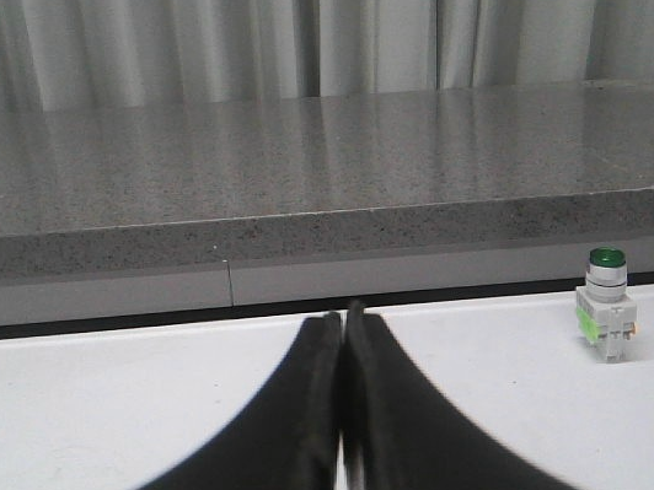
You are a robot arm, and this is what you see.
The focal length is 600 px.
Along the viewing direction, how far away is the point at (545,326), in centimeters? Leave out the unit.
49.8
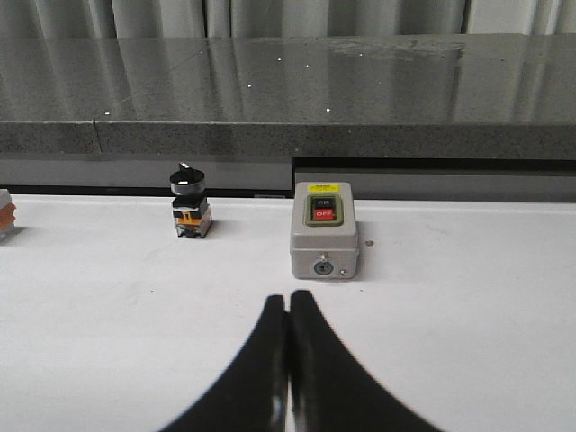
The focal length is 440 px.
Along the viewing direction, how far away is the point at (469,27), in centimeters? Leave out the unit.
101.1
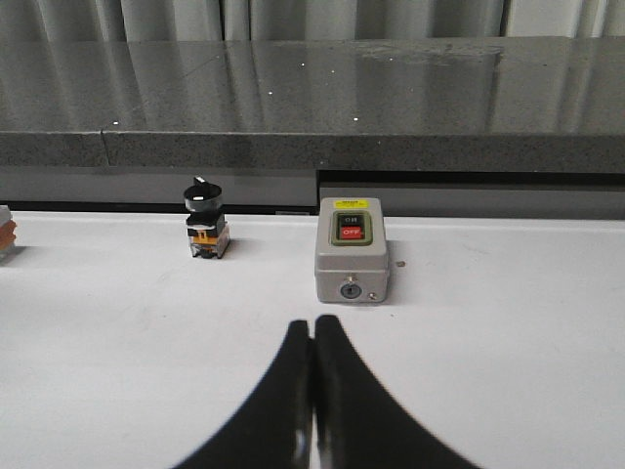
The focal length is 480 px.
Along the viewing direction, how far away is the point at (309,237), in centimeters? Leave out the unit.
49.1
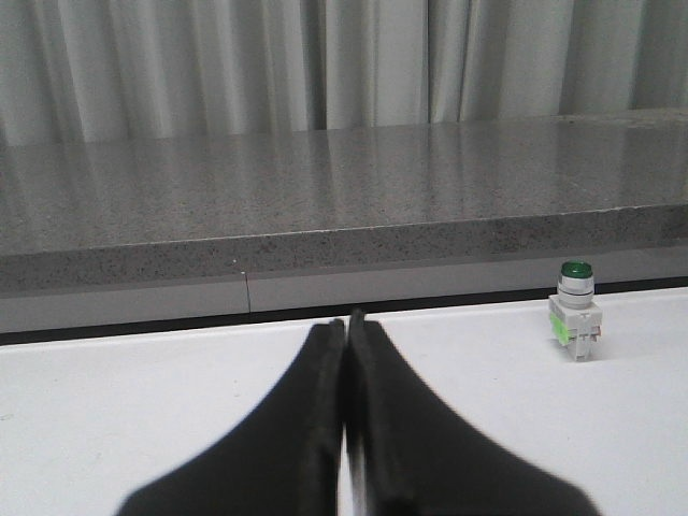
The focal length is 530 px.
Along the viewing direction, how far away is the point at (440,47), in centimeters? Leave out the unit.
105.6
